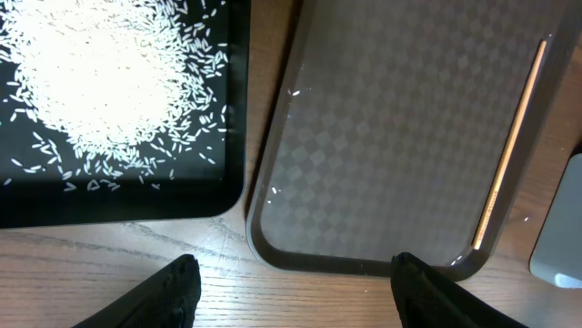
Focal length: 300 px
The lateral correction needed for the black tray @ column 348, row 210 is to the right.
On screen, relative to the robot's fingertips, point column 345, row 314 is lower.
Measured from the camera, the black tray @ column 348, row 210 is 291 millimetres away.
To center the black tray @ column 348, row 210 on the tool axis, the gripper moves 55 millimetres to the right and 96 millimetres down.
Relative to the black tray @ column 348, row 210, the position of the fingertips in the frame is lower.
